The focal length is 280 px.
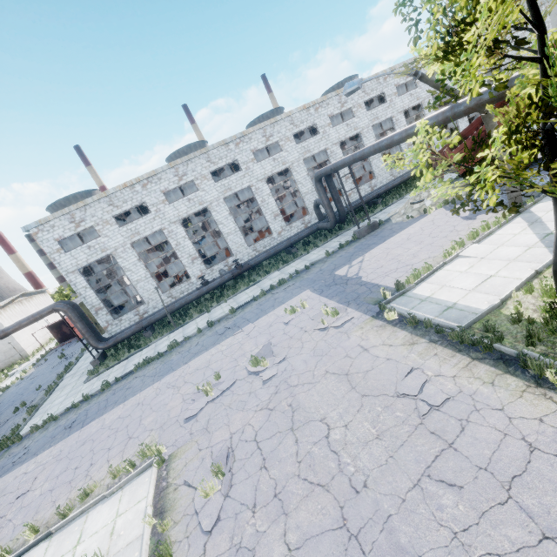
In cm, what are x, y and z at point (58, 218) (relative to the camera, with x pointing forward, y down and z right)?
(2195, -477, -1732)

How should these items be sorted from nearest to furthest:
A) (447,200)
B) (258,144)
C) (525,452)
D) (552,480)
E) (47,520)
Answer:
(552,480)
(525,452)
(47,520)
(447,200)
(258,144)

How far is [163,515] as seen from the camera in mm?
6641

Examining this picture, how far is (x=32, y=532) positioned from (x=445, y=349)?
12.6 metres

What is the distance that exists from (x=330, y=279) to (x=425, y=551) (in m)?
11.8

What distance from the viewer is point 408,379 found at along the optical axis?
272 inches

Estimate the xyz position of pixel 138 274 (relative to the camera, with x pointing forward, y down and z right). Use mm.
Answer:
(24391, -343, -12233)

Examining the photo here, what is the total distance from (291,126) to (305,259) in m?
14.7

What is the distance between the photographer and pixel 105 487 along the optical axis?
8406mm

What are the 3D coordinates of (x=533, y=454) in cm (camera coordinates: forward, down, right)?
(453, 286, 415)

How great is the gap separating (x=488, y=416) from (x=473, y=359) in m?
1.58

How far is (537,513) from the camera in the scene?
3.93 meters

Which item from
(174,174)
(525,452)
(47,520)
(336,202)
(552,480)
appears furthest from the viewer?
(174,174)

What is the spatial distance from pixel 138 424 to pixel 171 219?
18.1m

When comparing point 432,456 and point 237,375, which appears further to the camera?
point 237,375

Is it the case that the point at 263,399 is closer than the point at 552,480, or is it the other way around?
the point at 552,480

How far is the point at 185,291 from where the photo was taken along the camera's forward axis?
25.9 meters

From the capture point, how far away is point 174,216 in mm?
24688

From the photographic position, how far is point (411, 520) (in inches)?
176

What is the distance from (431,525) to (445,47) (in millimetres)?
8298

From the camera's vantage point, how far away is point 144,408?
11.7 meters

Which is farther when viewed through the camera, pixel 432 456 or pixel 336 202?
pixel 336 202

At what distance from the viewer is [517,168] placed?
5113mm
